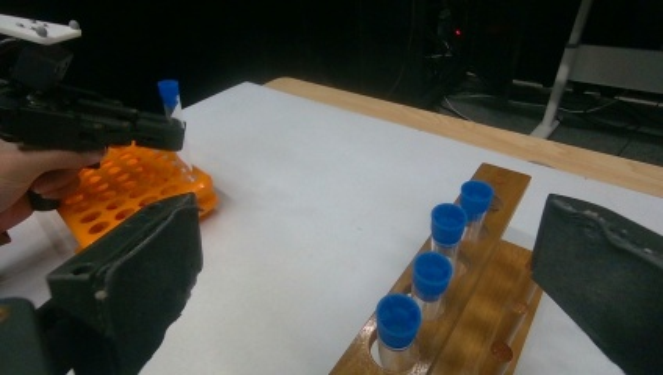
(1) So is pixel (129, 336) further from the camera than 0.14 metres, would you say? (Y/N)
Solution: N
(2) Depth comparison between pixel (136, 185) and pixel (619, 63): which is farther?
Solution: pixel (619, 63)
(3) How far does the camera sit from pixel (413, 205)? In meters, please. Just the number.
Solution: 0.35
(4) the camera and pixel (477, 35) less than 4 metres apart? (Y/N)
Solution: Y
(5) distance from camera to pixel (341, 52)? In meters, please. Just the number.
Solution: 1.67
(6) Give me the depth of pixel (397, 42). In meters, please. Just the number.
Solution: 1.52
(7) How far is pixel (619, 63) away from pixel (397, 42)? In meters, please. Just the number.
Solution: 0.86
